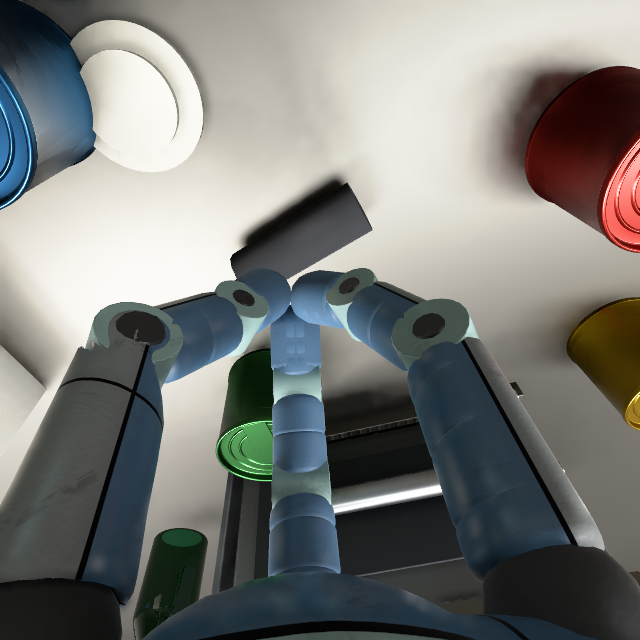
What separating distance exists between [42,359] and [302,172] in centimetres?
20.7

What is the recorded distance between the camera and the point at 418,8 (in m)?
0.150

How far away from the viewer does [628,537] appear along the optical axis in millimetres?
486

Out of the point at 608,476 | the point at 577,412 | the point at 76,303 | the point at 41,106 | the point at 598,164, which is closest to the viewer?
the point at 41,106

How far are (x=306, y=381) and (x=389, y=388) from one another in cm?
16.9

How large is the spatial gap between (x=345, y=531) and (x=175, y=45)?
10.75 inches

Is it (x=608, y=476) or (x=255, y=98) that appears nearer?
(x=255, y=98)

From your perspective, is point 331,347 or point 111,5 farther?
point 331,347

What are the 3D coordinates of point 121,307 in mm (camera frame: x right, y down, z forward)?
(-42, -3, 80)

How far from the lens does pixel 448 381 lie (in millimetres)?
69

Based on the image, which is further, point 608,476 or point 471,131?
point 608,476

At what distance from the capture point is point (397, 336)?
0.085 metres

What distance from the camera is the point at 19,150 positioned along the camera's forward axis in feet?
0.398

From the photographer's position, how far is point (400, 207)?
0.654ft

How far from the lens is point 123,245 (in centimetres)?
20.2

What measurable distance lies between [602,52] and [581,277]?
121 mm

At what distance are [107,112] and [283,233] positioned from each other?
87mm

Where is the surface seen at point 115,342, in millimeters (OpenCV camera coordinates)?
(-39, 4, 72)

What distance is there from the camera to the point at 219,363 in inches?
10.15

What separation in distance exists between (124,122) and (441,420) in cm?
17.0

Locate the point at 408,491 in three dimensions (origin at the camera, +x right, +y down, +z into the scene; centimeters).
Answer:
(5.4, 10.5, 23.0)

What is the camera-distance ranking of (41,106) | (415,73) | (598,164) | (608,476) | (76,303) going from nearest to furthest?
1. (41,106)
2. (598,164)
3. (415,73)
4. (76,303)
5. (608,476)

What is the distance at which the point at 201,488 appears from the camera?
35.0 cm
